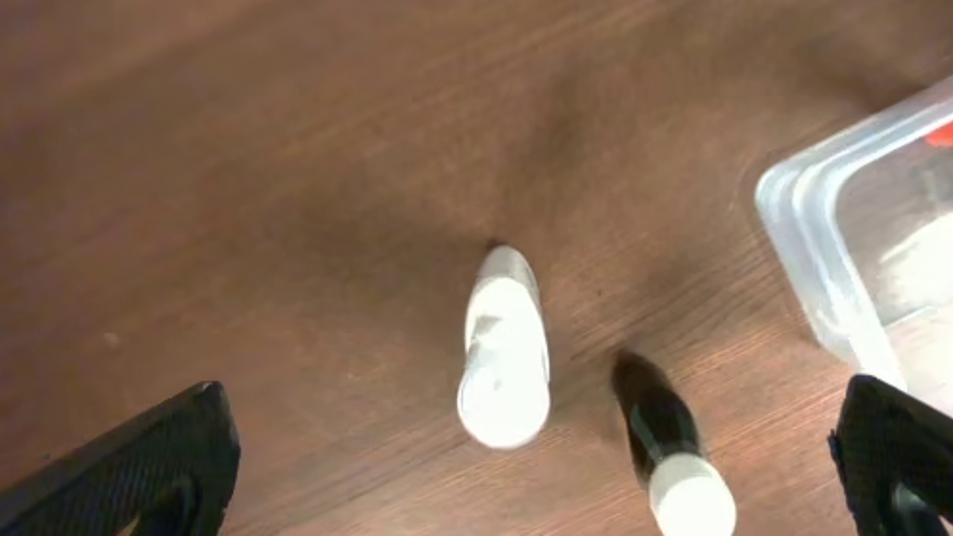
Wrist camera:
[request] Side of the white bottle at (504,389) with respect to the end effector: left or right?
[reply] left
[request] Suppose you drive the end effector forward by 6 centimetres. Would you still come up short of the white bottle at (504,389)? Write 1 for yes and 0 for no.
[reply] 1
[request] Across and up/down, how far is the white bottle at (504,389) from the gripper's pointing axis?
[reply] left 1.1 centimetres, then down 7.6 centimetres
